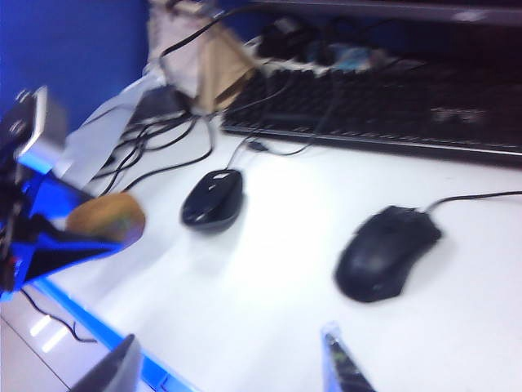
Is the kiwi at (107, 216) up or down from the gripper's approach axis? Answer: down
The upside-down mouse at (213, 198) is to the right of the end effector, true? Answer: no
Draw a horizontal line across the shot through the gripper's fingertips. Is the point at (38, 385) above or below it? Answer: below
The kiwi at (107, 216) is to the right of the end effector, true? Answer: no
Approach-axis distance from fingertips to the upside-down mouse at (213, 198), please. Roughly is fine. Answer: about 11in
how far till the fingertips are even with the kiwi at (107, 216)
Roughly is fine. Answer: about 8in
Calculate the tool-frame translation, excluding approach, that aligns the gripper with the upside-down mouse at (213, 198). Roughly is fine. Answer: 2in left / 6in down
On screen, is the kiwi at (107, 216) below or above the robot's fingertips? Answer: above
